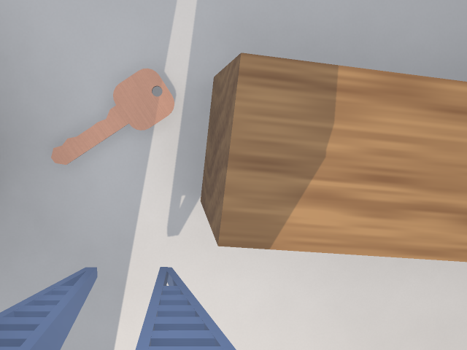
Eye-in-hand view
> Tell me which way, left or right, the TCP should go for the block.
right
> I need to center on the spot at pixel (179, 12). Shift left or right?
right
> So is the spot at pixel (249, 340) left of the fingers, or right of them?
right
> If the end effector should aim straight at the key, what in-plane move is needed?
left 0.0 cm, up 6.2 cm
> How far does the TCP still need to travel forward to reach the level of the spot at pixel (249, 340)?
approximately 1.4 cm
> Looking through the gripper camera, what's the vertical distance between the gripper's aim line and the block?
up 4.8 cm
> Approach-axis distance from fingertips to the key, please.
approximately 0.8 cm
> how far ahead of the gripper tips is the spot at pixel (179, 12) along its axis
approximately 1.3 cm
